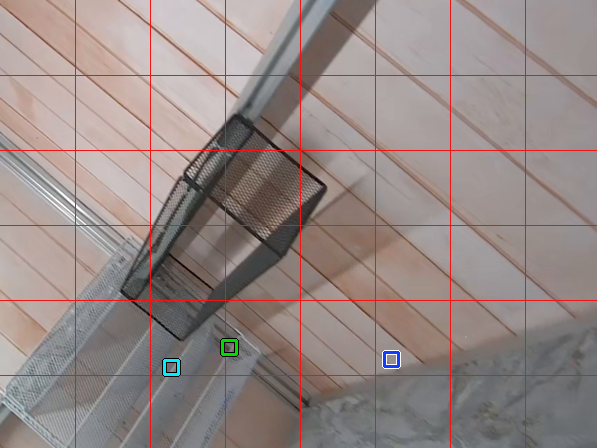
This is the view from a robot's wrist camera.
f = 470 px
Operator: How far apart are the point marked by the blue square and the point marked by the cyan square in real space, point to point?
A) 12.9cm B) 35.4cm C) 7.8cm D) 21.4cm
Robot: B)
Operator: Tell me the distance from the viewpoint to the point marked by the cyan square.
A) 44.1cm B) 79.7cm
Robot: B)
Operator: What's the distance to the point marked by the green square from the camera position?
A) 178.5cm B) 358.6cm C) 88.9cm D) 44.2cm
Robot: C)
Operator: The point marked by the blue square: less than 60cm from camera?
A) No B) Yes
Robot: A)
